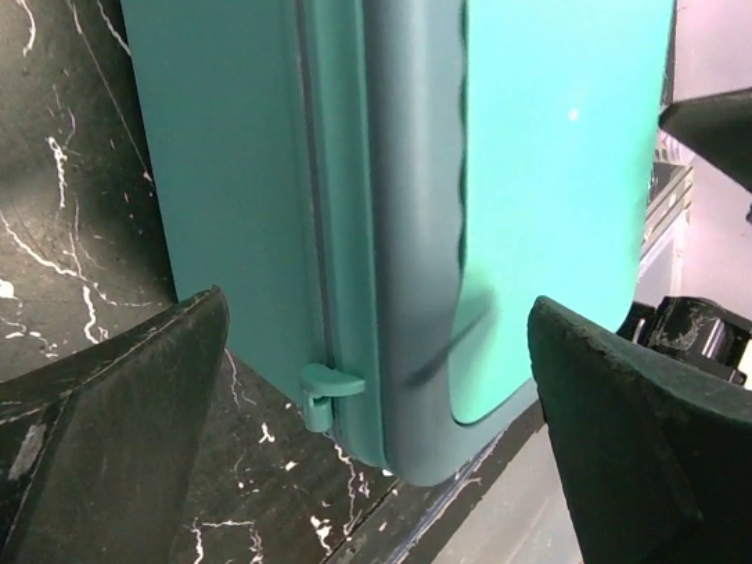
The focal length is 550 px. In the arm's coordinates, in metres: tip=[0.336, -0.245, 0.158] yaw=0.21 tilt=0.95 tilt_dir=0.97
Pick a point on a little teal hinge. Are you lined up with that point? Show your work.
Little teal hinge: at (324, 384)
Where the gripper would land if it went straight down: (374, 304)
Error right in the picture ≈ -0.014 m
Error up in the picture ≈ -0.022 m
Picture right, in the arm's axes = (cos(yaw), sin(yaw)) = (cos(0.21), sin(0.21)) = (0.978, 0.208)
Picture up, in the arm's axes = (-sin(yaw), cos(yaw)) = (-0.208, 0.978)
Move = error right * picture right + error up * picture up = -0.014 * (0.978, 0.208) + (-0.022) * (-0.208, 0.978) = (-0.009, -0.024) m
New position = tip + move = (0.336, -0.245) + (-0.009, -0.024) = (0.327, -0.269) m
Distance to move = sqrt((-0.009)^2 + (-0.024)^2) = 0.026 m
Lined up (within 0.02 m)? 0.026 >= 0.02, so no
